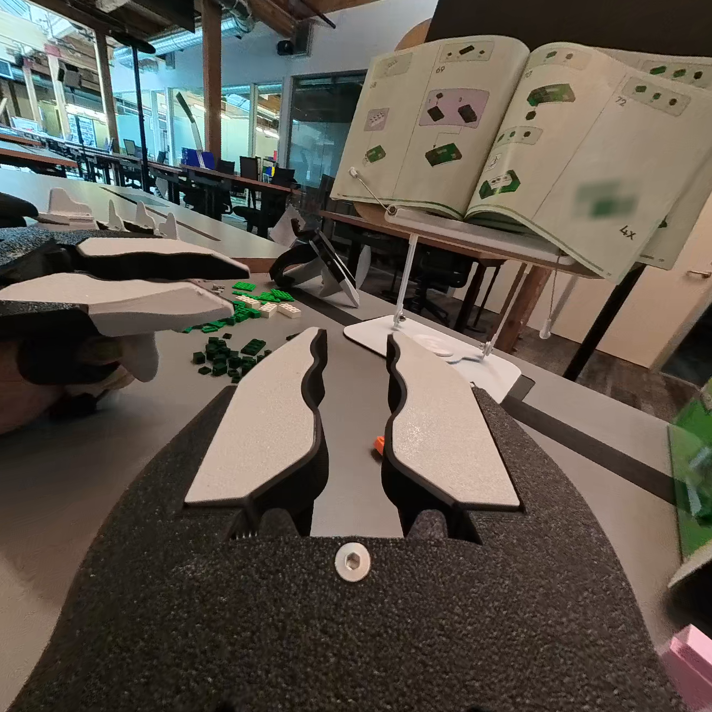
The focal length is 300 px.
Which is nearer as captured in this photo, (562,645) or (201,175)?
(562,645)

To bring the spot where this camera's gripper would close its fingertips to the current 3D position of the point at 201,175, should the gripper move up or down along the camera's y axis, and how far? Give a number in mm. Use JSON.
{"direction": "up", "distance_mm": 1927}

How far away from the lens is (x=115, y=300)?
0.128m

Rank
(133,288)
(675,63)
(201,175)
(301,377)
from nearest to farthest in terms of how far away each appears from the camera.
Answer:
1. (301,377)
2. (133,288)
3. (675,63)
4. (201,175)

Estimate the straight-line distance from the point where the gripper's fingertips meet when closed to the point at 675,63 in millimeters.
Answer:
399

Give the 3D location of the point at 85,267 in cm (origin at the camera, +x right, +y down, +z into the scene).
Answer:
(-14.6, -4.8, 16.1)

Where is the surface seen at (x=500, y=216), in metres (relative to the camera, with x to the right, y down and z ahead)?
(0.150, -0.145, 0.309)

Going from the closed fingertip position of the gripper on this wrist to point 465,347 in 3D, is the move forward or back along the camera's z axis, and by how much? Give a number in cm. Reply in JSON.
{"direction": "forward", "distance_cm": 31.3}

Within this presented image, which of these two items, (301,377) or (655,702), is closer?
(655,702)

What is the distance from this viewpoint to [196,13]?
454.6cm

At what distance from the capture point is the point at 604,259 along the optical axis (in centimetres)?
27.4

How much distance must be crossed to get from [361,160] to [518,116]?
0.182m

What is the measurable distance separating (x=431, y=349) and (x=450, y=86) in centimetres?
29.6

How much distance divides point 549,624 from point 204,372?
28.8cm

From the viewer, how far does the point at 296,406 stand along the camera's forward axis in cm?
8.5

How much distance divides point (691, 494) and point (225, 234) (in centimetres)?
90.4

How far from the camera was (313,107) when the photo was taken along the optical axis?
4783 mm

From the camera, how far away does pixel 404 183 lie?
0.351m

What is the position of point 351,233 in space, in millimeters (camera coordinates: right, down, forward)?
(-32, -846, 2063)

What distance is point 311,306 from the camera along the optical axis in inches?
19.84

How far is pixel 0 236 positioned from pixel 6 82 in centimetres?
815.4

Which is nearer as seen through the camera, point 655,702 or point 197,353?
point 655,702

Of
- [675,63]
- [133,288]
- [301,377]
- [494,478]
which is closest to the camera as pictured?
[494,478]

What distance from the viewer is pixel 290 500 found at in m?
0.069

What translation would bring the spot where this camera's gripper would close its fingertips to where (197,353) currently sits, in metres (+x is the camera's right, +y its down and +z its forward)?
(-0.154, 0.007, 0.145)

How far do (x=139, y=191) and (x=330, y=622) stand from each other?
1.721 metres

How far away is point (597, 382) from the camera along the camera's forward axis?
7.564 ft
